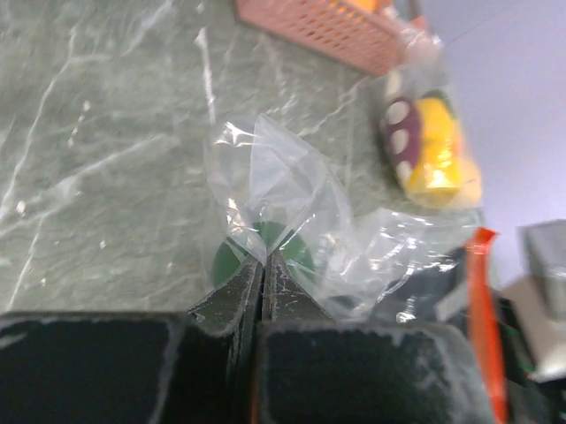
What's the depth to the spot at (x=455, y=216)? Write numbers in words.
Twenty-three inches
I need to know which is nearer the camera, the spot at (x=240, y=48) or the spot at (x=502, y=261).
The spot at (x=240, y=48)
Need depth of the spot at (x=119, y=41) from the camera. Write numbers in words.
Ten inches
Of the spot at (x=29, y=198) and the spot at (x=470, y=87), which one is farther from the camera?
The spot at (x=470, y=87)
How far from the camera would you say the spot at (x=539, y=109) is? Write numbers in words.
Twenty-six inches
Distance from the spot at (x=455, y=216) to the spot at (x=119, y=41)? Write numbers in words.
Twenty-two inches
What's the spatial distance between the spot at (x=29, y=198) and the spot at (x=240, y=48)? Write numbers in words.
Ten inches
